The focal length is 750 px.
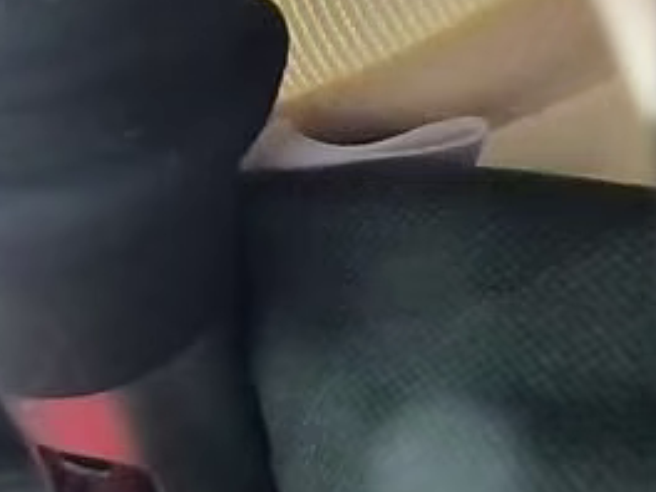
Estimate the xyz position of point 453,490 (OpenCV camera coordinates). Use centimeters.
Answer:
(1.1, 2.1, 7.1)

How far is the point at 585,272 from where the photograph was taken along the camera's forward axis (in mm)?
69

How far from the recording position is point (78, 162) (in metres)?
0.06

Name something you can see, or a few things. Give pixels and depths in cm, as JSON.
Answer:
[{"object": "dark green cloth", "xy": [495, 458], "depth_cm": 7.0}]

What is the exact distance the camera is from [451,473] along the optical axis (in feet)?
0.23

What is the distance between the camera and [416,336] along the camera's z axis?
74 millimetres

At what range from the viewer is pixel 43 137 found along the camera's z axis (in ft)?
0.20

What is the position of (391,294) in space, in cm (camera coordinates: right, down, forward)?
(0.6, 0.5, 7.6)

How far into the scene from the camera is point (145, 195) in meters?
0.07

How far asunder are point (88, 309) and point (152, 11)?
0.098ft

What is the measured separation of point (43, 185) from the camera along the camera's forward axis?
0.06 metres

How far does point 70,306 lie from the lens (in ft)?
0.23
